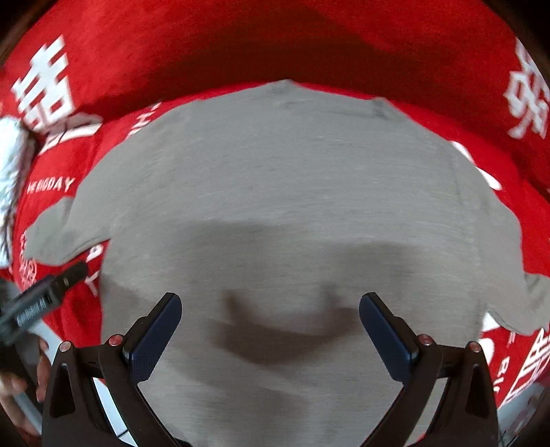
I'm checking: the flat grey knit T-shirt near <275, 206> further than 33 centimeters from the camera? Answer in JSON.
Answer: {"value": false}
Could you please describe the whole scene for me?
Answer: A plain grey garment lies spread over a red cloth decorated with white designs and lettering. Two dark gripper fingers come in from the lower part of the view, and shadows fall across the fabric. At the left edge, part of a hand can be seen by a black device.
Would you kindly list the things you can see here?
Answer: Grey garment, red patterned cloth, black gripper fingers, part of a hand, black device
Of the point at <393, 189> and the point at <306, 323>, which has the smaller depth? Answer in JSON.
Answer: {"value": "point at <306, 323>"}
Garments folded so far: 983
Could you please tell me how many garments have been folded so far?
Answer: 983 garments
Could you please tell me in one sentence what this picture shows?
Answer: A grey garment is spread out on a red cloth with white patterns, with black gripper fingers reaching in from the bottom of the view.
